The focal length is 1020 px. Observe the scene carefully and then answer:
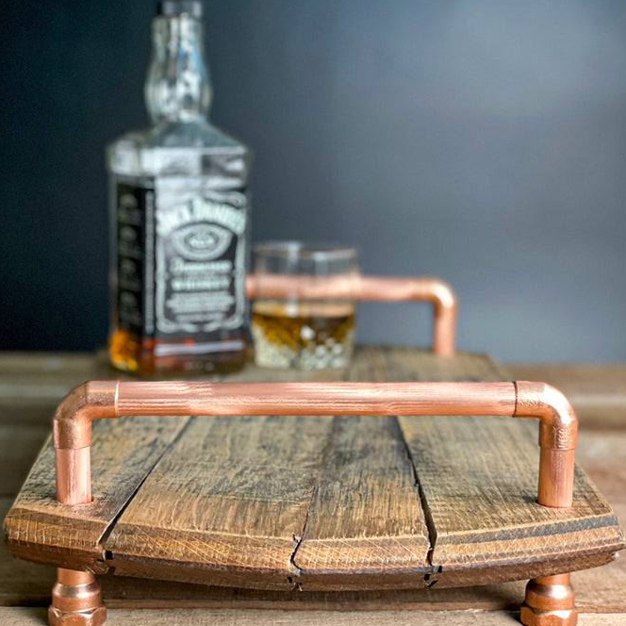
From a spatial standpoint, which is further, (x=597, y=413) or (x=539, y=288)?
(x=539, y=288)

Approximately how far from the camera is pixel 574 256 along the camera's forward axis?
1.49 metres

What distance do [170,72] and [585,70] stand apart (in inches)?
27.0

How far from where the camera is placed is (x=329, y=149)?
1447 mm

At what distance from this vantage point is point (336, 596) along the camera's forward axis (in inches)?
26.5

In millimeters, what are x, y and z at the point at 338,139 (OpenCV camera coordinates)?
(37, -246, 1444)

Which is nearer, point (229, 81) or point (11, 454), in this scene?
point (11, 454)

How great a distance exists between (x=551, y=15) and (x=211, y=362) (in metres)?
0.75

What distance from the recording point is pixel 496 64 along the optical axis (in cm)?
143

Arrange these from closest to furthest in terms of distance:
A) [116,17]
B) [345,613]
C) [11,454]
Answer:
[345,613] → [11,454] → [116,17]

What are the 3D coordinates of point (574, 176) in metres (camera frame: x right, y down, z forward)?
(0.38, -0.20, 1.46)

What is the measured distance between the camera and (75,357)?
4.33ft

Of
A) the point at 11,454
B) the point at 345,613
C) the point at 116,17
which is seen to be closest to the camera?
the point at 345,613

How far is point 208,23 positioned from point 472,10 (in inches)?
14.3

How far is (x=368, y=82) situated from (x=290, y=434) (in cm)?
75

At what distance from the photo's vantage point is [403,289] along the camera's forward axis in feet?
3.60

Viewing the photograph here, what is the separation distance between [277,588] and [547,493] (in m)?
0.18

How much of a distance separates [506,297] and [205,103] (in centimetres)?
63

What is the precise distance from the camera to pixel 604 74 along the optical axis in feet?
4.72

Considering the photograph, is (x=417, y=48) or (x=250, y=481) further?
(x=417, y=48)

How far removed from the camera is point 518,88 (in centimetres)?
143

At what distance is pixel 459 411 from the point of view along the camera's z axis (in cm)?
62

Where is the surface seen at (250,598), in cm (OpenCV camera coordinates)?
(-4, 19, 67)
